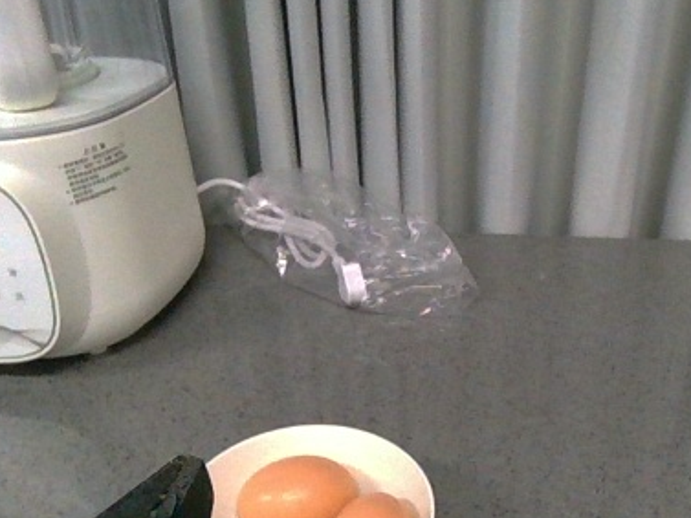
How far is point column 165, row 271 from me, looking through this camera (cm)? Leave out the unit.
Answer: 56.1
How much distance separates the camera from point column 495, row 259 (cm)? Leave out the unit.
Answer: 67.2
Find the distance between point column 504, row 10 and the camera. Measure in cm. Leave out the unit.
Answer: 63.6
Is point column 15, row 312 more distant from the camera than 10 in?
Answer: Yes.
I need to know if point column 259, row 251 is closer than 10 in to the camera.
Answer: No.
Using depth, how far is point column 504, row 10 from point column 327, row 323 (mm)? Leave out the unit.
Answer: 312
